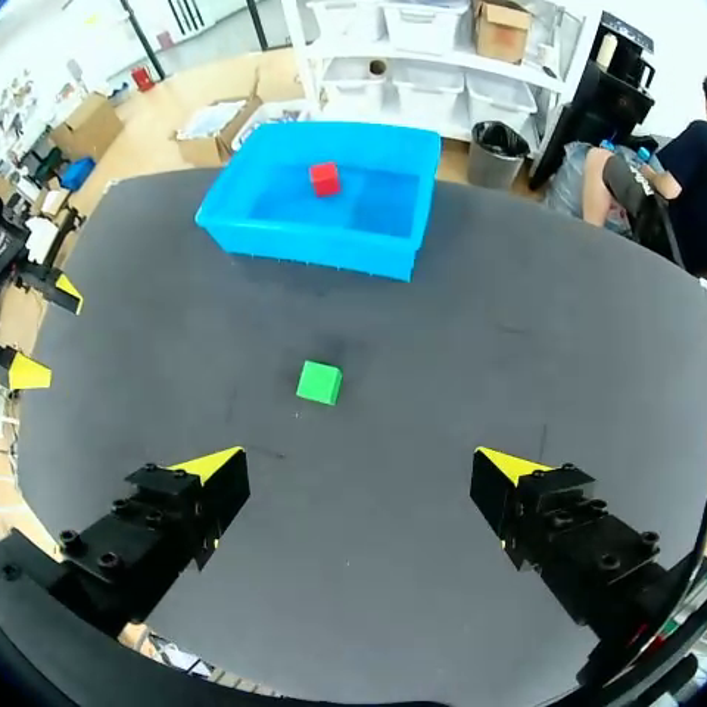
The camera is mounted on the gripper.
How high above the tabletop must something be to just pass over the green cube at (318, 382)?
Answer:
Its top is 1 in up.
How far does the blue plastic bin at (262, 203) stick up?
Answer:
It stands 3 in high.
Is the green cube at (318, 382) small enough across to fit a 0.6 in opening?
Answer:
no
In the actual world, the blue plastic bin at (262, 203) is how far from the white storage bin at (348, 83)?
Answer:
Best guess: 45 in.
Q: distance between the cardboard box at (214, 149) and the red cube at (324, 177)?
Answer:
Close to 51 in.
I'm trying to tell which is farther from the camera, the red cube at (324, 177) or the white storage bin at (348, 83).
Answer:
The white storage bin sits farther back.
